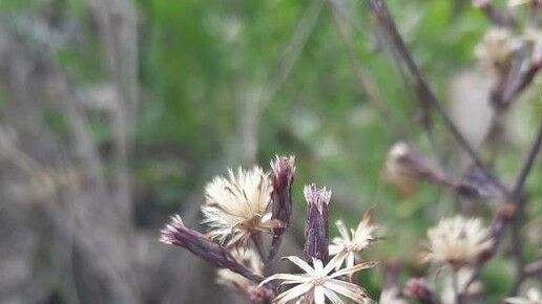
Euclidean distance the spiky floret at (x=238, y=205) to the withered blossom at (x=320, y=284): 0.014 meters.
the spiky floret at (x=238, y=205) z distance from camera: 0.138 meters.
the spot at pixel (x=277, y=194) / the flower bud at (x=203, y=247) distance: 0.011 meters.
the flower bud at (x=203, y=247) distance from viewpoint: 0.138 meters.
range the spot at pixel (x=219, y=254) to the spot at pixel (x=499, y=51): 0.066 meters.
